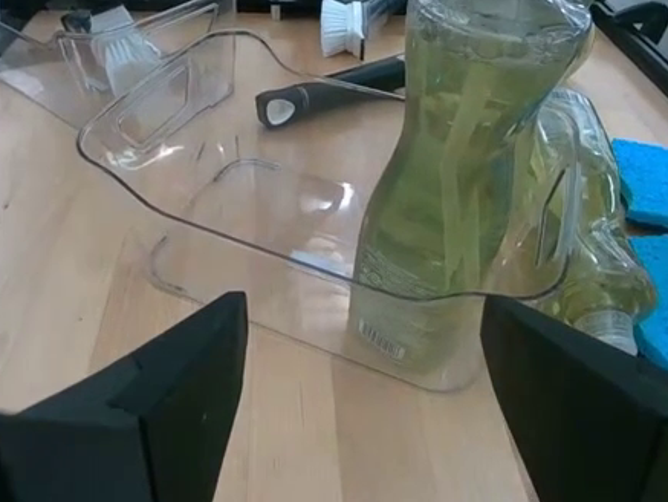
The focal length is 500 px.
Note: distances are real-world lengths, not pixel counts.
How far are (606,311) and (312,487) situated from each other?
187mm

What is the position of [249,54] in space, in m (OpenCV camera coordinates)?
(-0.093, -0.217, 0.544)

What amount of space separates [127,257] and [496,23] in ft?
0.91

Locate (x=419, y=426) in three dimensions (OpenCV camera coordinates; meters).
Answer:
(0.047, 0.096, 0.277)

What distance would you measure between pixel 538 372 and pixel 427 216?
0.14 metres

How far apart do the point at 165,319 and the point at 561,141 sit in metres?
0.29

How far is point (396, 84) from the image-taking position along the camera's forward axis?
51.7cm

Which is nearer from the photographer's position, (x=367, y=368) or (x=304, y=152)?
(x=367, y=368)

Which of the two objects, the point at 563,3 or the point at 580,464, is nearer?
the point at 580,464

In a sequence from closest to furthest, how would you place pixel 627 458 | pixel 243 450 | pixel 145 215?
pixel 627 458 → pixel 243 450 → pixel 145 215

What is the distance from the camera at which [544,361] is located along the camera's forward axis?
83 mm

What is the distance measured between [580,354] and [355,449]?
210 millimetres

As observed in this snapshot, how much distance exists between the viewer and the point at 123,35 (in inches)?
14.97

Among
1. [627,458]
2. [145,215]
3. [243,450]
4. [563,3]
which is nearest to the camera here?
[627,458]

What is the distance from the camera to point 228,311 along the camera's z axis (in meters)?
0.09

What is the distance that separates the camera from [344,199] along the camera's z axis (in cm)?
39.6

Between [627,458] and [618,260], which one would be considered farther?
[618,260]

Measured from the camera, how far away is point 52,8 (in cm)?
60.9

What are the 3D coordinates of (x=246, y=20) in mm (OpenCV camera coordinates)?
(-108, -285, 608)

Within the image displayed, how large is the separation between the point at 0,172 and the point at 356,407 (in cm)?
34.3

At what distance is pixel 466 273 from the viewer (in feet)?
0.78

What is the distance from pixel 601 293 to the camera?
11.24 inches

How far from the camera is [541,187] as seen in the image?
283 millimetres
